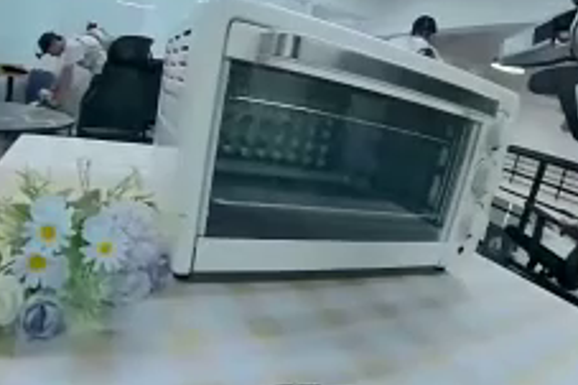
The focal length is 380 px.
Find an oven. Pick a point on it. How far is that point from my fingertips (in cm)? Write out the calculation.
Where the fingertips would meet: at (319, 379), depth ≈ 11.0 cm
Oven: at (329, 167), depth ≈ 41.0 cm
Ahead = object depth − fingertip depth = 41.0 − 11.0 = 30.0 cm
Right of the fingertips ≈ 3.1 cm
Down from the fingertips ≈ -9.1 cm
Total distance = √(ahead² + right² + down²) = √(30.0² + 3.1² + (-9.1)²) = 31.5 cm
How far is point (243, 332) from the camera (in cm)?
34.6
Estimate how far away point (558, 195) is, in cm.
334.3
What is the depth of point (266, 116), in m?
0.353
